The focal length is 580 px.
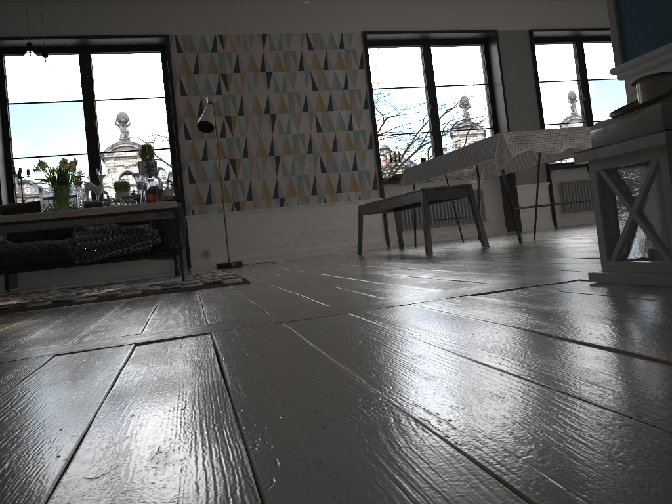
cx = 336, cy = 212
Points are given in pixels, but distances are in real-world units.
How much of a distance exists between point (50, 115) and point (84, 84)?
32.2m

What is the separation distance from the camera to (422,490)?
40 cm

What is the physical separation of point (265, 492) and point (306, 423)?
15cm

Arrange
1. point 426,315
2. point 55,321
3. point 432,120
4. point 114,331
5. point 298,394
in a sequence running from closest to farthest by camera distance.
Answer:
point 298,394 → point 426,315 → point 114,331 → point 55,321 → point 432,120

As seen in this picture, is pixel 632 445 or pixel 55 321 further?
pixel 55 321

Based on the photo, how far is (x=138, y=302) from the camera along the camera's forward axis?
2.41 meters

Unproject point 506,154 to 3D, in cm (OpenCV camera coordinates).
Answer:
(117, -40, 397)

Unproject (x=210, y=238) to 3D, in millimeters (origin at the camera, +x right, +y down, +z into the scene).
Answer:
(-1391, 290, 6427)

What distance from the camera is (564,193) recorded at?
7810mm

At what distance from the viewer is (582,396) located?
0.57 m

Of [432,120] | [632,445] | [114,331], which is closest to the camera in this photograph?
[632,445]

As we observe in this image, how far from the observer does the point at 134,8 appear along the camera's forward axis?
6.40 metres

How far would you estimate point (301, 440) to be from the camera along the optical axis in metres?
0.53

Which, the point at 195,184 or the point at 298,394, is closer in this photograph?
the point at 298,394

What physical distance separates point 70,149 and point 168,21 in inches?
1253

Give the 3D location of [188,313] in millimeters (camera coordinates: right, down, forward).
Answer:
(-450, 307, 1764)

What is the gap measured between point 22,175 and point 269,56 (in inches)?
1287

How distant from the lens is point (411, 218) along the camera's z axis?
7.31 metres

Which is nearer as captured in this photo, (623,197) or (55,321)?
(623,197)

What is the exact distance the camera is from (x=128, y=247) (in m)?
4.54

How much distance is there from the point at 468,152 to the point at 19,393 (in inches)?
157

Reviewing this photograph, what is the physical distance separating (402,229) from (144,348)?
6157 mm

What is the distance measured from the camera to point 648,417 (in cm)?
49
